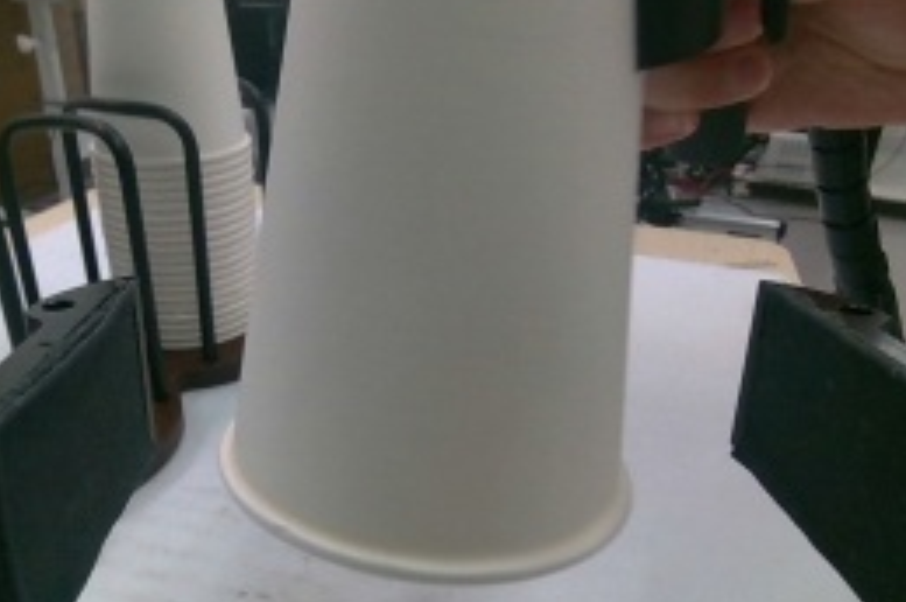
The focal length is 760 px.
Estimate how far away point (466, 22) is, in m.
0.093
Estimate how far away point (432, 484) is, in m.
0.104
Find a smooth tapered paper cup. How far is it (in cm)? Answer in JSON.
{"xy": [421, 453], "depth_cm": 10.3}
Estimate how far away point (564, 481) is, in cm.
10.8
